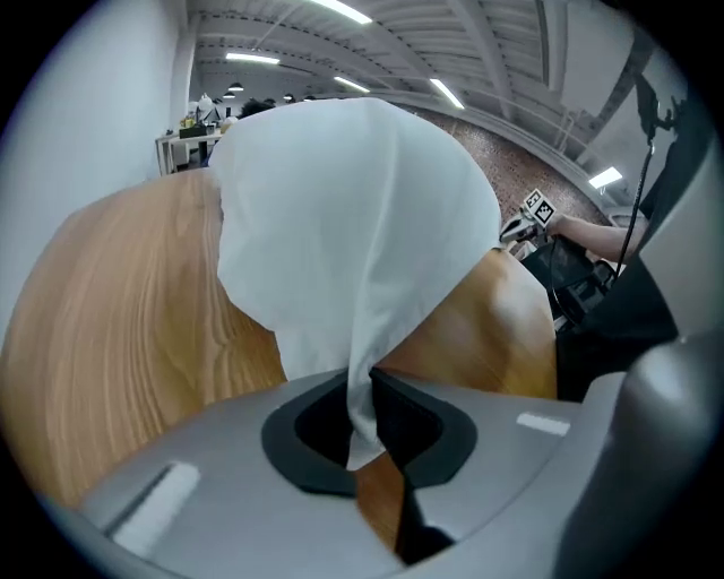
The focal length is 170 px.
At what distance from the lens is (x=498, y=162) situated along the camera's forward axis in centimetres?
289.9

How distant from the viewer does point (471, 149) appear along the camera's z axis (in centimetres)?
321.3

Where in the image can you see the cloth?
(351, 204)

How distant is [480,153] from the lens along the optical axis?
121.99 inches

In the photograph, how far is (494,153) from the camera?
287.1cm
